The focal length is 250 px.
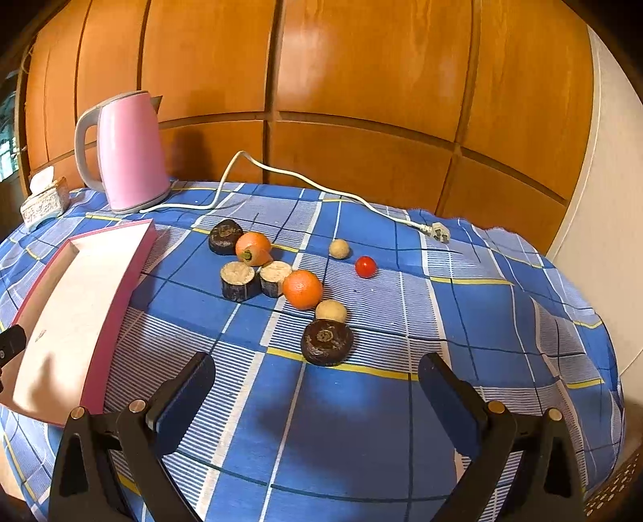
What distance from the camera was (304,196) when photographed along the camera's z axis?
0.432m

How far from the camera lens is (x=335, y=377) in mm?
185

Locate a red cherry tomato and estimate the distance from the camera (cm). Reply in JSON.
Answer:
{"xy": [366, 266], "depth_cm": 27.8}

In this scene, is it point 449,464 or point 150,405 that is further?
point 449,464

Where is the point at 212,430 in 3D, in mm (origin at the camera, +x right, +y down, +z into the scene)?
(-71, 103, 135)

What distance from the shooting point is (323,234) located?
13.79 inches

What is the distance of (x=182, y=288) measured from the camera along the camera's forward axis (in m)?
0.236

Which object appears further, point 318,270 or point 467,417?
point 318,270

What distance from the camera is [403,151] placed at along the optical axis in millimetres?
407

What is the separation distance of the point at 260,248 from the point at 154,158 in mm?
321

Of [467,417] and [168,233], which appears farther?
[168,233]

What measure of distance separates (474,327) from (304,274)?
20.3cm

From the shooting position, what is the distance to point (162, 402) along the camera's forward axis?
6.3 cm

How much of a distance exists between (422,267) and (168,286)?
0.318 m

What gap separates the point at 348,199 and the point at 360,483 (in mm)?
415

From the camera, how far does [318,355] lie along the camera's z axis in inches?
7.17

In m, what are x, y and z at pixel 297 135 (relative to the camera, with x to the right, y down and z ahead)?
(-0.036, -0.284, 0.426)

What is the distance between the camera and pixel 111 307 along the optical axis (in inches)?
6.45
